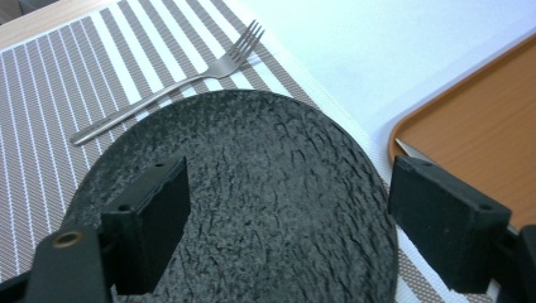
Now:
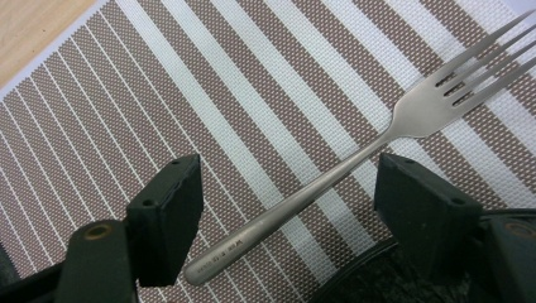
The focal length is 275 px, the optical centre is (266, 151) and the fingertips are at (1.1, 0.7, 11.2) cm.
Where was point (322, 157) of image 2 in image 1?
[167, 81]
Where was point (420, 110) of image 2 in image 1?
[220, 64]
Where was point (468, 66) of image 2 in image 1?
[241, 43]
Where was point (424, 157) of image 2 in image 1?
[218, 86]
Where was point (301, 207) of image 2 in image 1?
[148, 105]
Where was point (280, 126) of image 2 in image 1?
[150, 66]
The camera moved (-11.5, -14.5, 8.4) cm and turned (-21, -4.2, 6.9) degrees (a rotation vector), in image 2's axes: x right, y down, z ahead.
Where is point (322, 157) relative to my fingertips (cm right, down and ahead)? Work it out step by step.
Match in image 1: (167, 81)
Lens distortion: small
With the camera's turn undone = (167, 81) rotated by (21, 4.2, -6.9) degrees = (159, -25)
Shift in y = -25 − 157 = -182 px
Pixels from centre = -25 − 151 = -176 px
Depth = (focal length × move down − pixels from centre × move ahead) ÷ shift = (275 × (-14.5) − (-176) × 8.4) ÷ (-182) = (-3987.5 − (-1478.4)) ÷ (-182) = -2509.1 ÷ (-182) = 13.8 cm
Right of the camera = (x − centre x) × depth ÷ focal length = (322 − 266) × 13.8 ÷ 275 = 2.8 cm
Down from the camera = (y − centre y) × depth ÷ focal length = (157 − 151) × 13.8 ÷ 275 = 0.3 cm
Offset = (right, down, depth) − fingertips = (2.8, 0.3, 13.8) − (1.1, 0.7, 11.2) = (1.7, -0.4, 2.6) cm
Is that point where the fingertips would close? no
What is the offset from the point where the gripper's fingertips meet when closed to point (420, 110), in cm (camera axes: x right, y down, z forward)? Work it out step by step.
Match in image 1: (220, 64)
Lens distortion: small
With the camera's turn undone = (220, 64) rotated by (21, 4.2, -6.9) degrees = (214, -59)
Shift in x = 214 − 420 = -206 px
Pixels from centre = 214 − 266 = -52 px
Depth = (focal length × move right − pixels from centre × move ahead) ÷ shift = (275 × (-11.5) − (-52) × 8.4) ÷ (-206) = (-3162.5 − (-436.8)) ÷ (-206) = -2725.7 ÷ (-206) = 13.2 cm
Right of the camera = (x − centre x) × depth ÷ focal length = (420 − 266) × 13.2 ÷ 275 = 7.4 cm
Down from the camera = (y − centre y) × depth ÷ focal length = (110 − 151) × 13.2 ÷ 275 = -2.0 cm
Offset = (right, down, depth) − fingertips = (7.4, -2.0, 13.2) − (1.1, 0.7, 11.2) = (6.3, -2.7, 2.0) cm
Is that point where the fingertips would close? no
